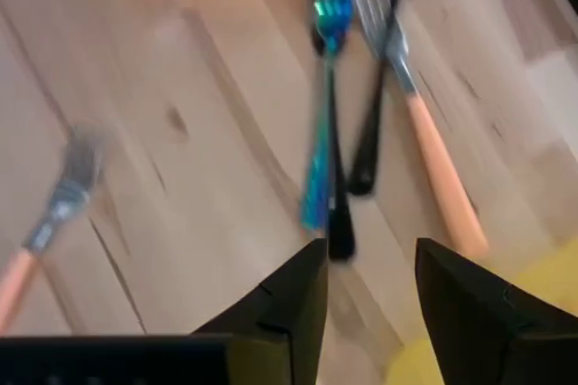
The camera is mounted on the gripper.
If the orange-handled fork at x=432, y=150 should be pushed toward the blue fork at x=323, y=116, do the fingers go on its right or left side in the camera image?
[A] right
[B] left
[A] right
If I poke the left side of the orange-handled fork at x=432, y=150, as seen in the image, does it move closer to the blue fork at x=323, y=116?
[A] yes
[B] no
[B] no
